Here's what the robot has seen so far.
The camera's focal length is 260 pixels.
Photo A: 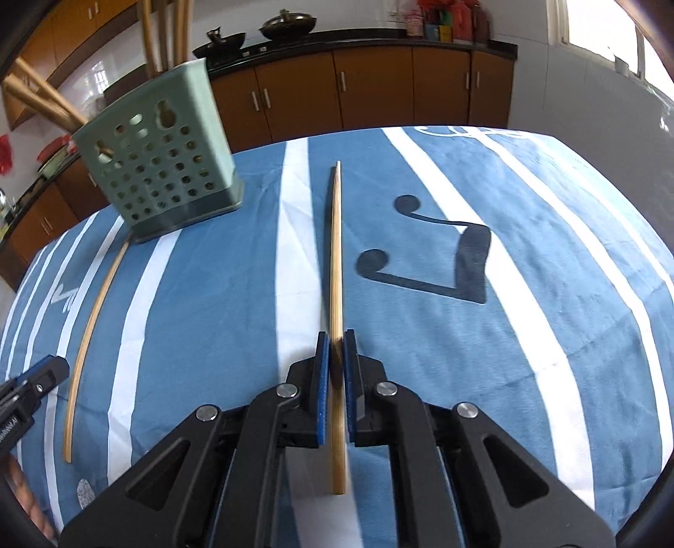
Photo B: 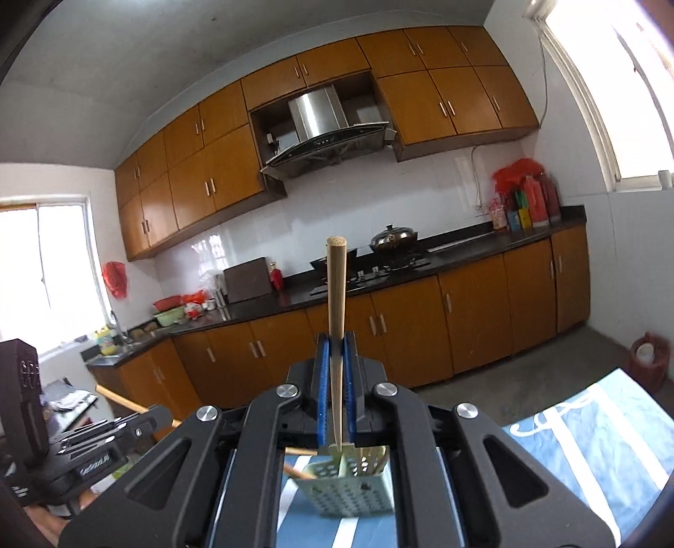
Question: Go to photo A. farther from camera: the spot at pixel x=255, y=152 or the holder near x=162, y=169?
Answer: the spot at pixel x=255, y=152

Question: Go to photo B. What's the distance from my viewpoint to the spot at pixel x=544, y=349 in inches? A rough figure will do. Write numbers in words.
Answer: forty-nine inches

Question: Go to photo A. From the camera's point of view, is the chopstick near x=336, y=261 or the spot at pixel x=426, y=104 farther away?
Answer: the spot at pixel x=426, y=104

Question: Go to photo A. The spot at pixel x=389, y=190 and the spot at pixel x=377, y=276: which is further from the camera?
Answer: the spot at pixel x=389, y=190

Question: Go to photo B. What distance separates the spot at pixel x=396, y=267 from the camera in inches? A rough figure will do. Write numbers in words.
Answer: fifty-eight inches

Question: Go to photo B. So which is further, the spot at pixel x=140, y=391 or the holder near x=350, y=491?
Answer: the spot at pixel x=140, y=391

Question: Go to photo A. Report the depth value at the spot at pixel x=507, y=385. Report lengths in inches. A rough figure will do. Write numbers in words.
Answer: four inches

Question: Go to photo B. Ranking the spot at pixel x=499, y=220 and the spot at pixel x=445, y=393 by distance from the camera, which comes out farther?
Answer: the spot at pixel x=499, y=220

